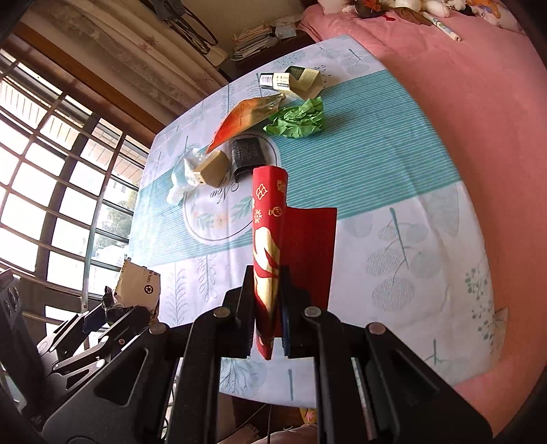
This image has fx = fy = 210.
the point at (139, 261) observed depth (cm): 39
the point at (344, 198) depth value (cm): 22
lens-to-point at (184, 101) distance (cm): 85
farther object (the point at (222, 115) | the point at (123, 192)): point at (123, 192)
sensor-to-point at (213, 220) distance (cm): 31
